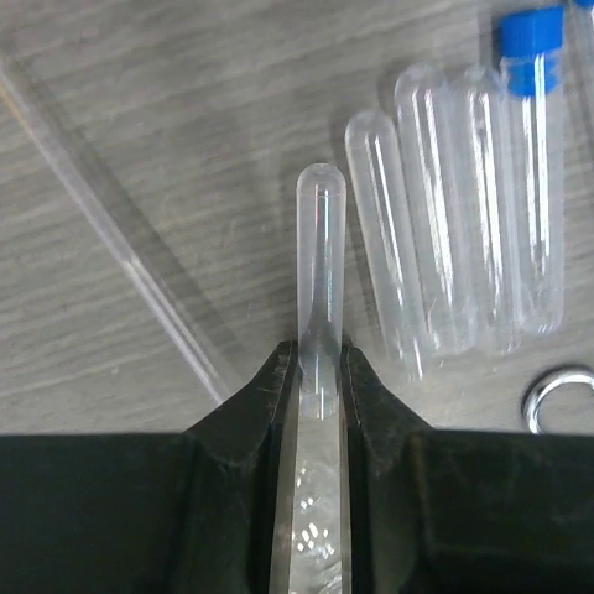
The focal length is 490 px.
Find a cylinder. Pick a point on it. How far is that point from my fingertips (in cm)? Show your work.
Where the fingertips would meet: pixel (314, 354), depth: about 14.9 cm
Cylinder: pixel (373, 142), depth: about 12.2 cm
Ahead = object depth - fingertip depth = 12.2 - 14.9 = -2.7 cm
Right of the fingertips: about 1.5 cm
Down from the fingertips: about -5.6 cm
Distance = sqrt(ahead^2 + right^2 + down^2) = sqrt((-2.7)^2 + 1.5^2 + (-5.6)^2) = 6.4 cm
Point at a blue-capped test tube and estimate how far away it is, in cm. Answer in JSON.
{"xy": [532, 34], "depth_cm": 10.3}
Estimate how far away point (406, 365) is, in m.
0.15
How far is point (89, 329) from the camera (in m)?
0.15
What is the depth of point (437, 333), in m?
0.15
